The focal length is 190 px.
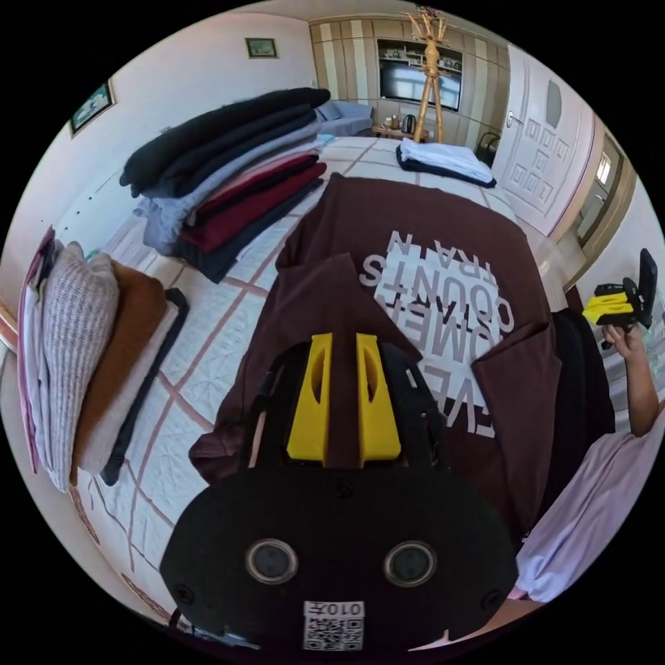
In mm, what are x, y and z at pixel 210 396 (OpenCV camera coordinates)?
(-149, 68, 198)

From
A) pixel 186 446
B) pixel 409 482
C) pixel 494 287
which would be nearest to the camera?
pixel 409 482

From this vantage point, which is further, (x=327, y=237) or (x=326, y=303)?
(x=327, y=237)

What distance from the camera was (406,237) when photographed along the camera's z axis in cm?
26.0

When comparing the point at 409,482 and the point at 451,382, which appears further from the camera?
the point at 451,382

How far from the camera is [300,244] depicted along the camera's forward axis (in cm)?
27.1

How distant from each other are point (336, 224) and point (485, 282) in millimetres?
247

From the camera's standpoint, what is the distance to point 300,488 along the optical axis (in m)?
0.046

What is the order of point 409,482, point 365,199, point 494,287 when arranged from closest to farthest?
point 409,482 < point 494,287 < point 365,199

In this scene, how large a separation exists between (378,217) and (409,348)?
0.779 feet

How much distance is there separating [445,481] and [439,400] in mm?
142

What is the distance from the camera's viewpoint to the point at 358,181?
1.187 feet

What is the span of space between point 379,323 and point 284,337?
107 millimetres

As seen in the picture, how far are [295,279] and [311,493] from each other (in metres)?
0.224

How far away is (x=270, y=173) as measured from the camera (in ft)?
0.793

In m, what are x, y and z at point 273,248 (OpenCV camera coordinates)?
(-0.101, -0.150, 0.289)

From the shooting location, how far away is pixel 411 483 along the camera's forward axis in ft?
0.152

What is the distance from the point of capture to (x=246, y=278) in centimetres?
26.8

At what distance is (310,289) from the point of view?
0.222 meters

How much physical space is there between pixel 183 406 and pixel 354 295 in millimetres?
257

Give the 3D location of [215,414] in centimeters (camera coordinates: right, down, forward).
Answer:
(-13.9, 8.6, 18.9)

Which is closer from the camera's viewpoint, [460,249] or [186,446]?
[186,446]

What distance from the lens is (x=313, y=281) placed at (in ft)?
0.735
